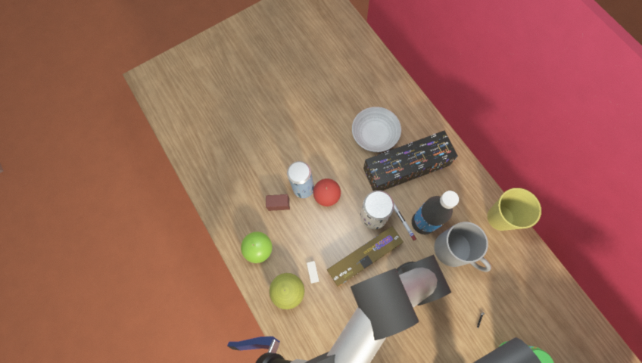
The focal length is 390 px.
distance from camera to the box at pixel (365, 255) = 89 centimetres
depth at the pen at pixel (404, 222) = 94 centimetres
the can at pixel (376, 209) z distance from camera = 84 centimetres
sensor-to-spot at pixel (433, 203) distance = 79 centimetres
the spot at pixel (172, 295) vs the mug at pixel (462, 246) closest = The mug at pixel (462, 246)
